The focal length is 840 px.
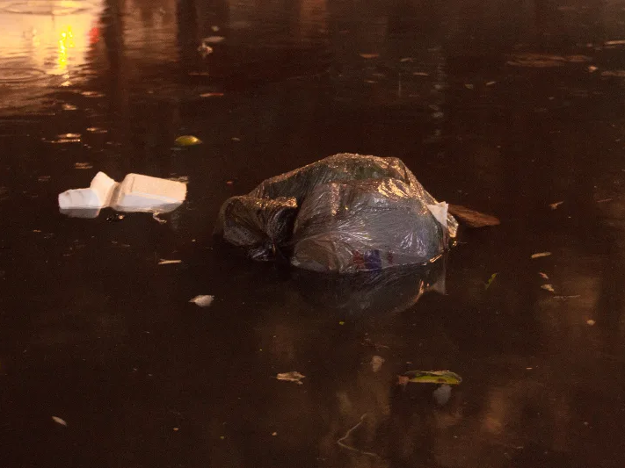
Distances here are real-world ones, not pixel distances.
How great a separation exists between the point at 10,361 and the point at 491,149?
329 cm

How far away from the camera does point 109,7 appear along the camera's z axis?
11.2 m

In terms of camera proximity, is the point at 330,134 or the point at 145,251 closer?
the point at 145,251

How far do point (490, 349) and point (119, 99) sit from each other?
169 inches

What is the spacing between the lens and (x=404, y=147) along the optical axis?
17.2ft

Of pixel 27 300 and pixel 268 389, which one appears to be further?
pixel 27 300

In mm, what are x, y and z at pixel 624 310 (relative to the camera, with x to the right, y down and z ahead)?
(1200, 294, 3210)

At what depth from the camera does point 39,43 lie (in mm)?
8586

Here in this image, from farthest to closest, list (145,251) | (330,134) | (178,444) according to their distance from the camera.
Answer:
(330,134), (145,251), (178,444)

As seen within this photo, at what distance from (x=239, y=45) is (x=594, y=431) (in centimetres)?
684

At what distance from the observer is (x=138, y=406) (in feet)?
8.67

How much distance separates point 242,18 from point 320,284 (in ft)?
24.7

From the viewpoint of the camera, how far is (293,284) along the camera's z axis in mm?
3446

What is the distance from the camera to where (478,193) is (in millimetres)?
4459

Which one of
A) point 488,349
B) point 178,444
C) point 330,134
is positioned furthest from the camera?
point 330,134

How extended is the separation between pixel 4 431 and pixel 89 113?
3834 millimetres

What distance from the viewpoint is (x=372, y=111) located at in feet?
19.9

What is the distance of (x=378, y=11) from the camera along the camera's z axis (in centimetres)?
1069

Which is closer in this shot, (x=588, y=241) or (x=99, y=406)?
(x=99, y=406)

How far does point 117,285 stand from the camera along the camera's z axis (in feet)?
11.3

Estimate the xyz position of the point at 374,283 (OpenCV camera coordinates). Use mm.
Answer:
(254, 203, 3449)

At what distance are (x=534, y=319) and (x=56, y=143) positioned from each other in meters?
3.38

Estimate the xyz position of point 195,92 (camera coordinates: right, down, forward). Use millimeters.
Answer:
(-926, -1121, 6647)
